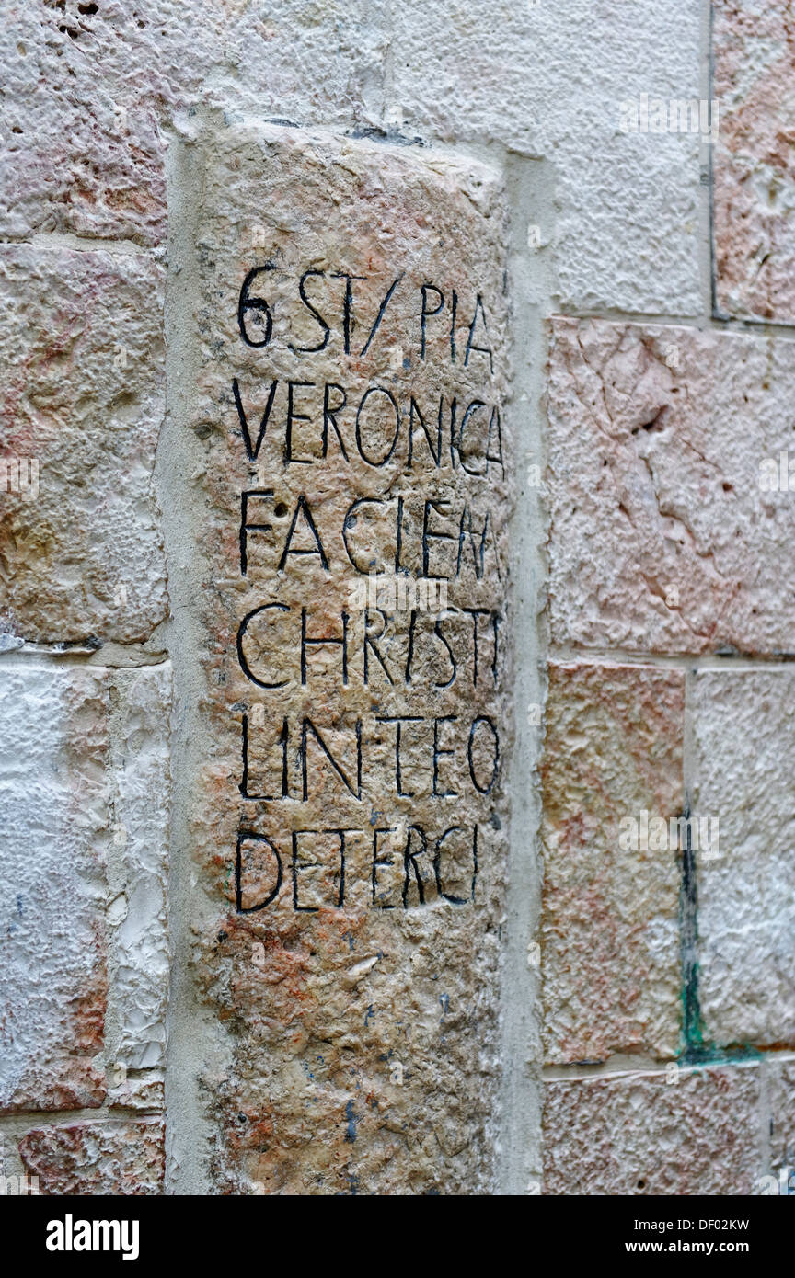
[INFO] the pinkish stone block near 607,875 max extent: 0.30 m
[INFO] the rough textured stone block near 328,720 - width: 0.21 m
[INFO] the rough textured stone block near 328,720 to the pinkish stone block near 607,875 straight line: 0.27 m
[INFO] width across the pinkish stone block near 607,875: 0.10 m
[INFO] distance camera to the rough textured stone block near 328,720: 1.27 m
